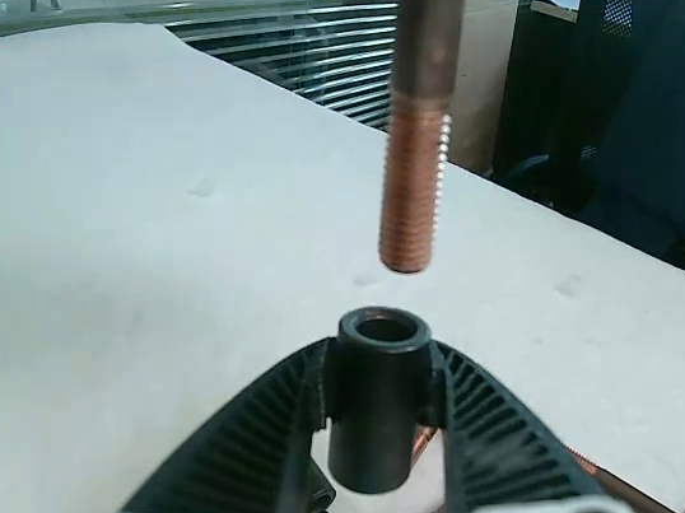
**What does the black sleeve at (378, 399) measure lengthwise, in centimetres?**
4.3 cm

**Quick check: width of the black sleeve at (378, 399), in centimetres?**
2.3 cm

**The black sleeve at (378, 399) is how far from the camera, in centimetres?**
12.3 cm

